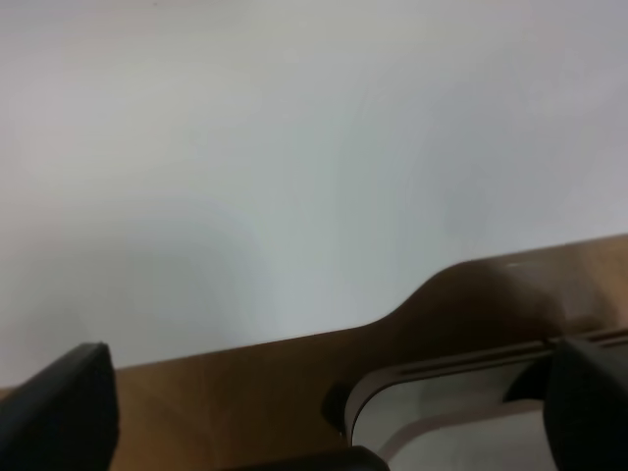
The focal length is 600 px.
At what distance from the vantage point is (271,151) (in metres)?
0.328

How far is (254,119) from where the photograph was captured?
329 mm

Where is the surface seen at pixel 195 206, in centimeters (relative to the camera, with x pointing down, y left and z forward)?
(-1.4, 6.3, 32.2)

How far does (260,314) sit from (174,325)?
4.6 centimetres

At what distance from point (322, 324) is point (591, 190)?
6.61 inches

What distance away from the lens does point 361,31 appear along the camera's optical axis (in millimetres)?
338

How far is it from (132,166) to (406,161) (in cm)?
14.9

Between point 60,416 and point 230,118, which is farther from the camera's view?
point 230,118

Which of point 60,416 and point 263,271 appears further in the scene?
point 263,271

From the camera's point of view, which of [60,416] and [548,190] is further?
[548,190]

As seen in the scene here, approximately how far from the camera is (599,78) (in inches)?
13.52

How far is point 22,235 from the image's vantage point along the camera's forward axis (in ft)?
1.035

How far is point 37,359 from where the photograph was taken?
31.0 centimetres

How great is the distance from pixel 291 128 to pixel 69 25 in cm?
13.3

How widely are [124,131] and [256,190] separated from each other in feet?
0.255

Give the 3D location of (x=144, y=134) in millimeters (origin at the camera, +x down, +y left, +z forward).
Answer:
(-53, 91, 325)

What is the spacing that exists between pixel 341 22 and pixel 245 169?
0.100 meters

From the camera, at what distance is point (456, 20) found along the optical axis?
34.2 cm

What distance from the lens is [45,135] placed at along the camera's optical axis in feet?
1.054

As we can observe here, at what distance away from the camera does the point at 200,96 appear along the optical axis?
12.94 inches

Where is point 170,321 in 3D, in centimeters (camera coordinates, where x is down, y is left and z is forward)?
(4.7, 7.5, 31.6)
